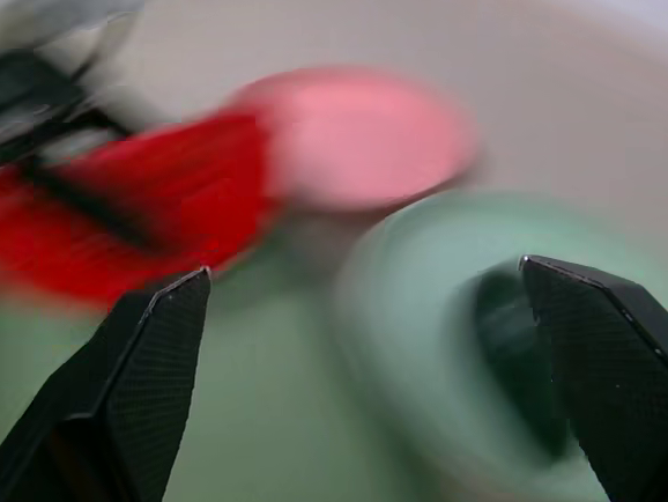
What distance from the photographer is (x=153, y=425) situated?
69 millimetres

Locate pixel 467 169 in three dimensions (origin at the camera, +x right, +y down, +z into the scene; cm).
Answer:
(9.6, -5.8, 32.9)

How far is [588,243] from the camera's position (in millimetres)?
277

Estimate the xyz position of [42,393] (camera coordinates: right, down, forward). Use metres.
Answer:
(-0.039, 0.019, 0.059)

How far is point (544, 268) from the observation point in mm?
95

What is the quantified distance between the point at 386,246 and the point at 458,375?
8.7cm

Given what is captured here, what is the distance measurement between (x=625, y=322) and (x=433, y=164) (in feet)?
0.883

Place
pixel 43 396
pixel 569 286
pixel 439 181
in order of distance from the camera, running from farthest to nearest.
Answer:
pixel 439 181 → pixel 569 286 → pixel 43 396

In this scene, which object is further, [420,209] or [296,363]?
[420,209]

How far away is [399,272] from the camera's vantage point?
9.94 inches

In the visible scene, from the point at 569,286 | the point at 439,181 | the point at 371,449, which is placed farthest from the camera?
the point at 439,181

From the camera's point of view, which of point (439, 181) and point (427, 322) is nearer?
point (427, 322)

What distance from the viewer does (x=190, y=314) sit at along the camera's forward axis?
0.289 feet

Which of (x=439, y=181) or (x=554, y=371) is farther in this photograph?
(x=439, y=181)

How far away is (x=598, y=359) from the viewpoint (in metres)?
0.076

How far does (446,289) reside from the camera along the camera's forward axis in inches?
9.65

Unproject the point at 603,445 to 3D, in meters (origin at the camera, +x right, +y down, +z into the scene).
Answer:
(0.044, 0.032, 0.075)

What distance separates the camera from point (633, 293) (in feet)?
0.247

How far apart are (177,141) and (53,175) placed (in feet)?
0.166

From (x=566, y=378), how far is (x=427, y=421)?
4.81 inches

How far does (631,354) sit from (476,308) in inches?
6.82

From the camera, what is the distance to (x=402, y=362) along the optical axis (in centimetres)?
21.6
